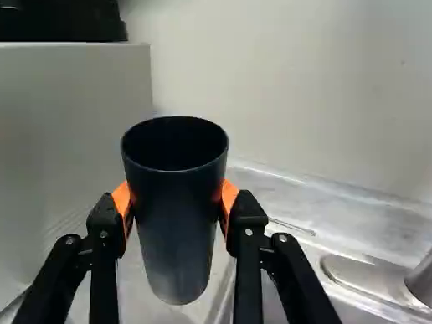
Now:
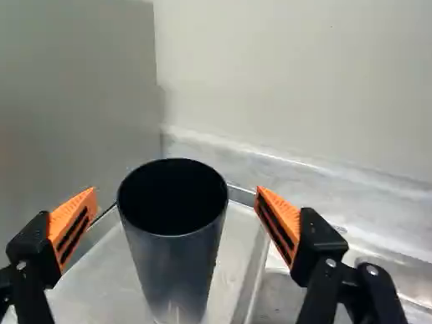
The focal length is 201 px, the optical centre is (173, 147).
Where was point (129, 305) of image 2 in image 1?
[127, 294]
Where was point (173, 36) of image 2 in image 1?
[166, 67]
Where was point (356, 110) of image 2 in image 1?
[316, 131]
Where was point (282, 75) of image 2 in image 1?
[256, 102]
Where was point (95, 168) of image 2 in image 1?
[100, 180]
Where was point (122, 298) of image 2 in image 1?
[122, 289]
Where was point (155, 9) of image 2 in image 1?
[151, 45]
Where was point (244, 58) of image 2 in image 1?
[224, 87]
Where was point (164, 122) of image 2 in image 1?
hidden
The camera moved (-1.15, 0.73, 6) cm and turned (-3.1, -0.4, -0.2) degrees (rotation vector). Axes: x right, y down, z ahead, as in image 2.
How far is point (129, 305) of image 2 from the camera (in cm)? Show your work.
Same point in image 1: (127, 294)
Lens distortion: small
Corrected for the turn = (127, 294) rotated by (3.1, 0.4, 0.2) degrees = (130, 278)
Disparity in y = 278 − 305 = -27 px
Pixels from centre = 278 − 147 = 131 px
Depth = (focal length × move down − pixels from centre × move ahead) ÷ disparity = (201 × 0.73 − 131 × 6) ÷ (-27) = (146.73 − 786) ÷ (-27) = -639.27 ÷ (-27) = 23.7 cm
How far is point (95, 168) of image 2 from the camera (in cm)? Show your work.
Same point in image 1: (100, 180)
Lens distortion: small
Corrected for the turn = (100, 180) rotated by (3.1, 0.4, 0.2) degrees = (102, 169)
Disparity in x = 102 − 95 = 7 px, too small to triangulate
Estimated depth ≈ 27.5 cm
